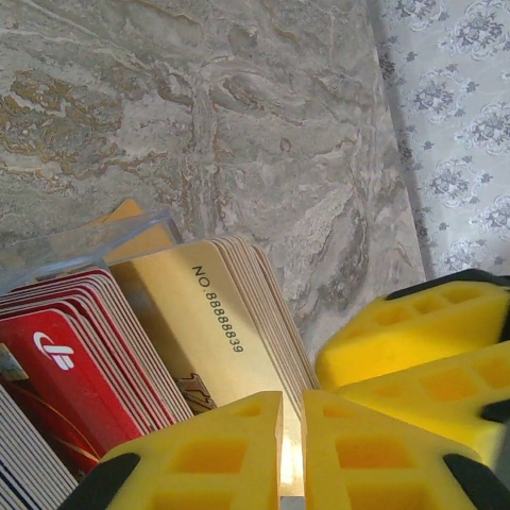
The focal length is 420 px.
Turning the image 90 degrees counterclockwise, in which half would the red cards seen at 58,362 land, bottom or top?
bottom

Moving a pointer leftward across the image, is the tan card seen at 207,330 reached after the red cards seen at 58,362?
no

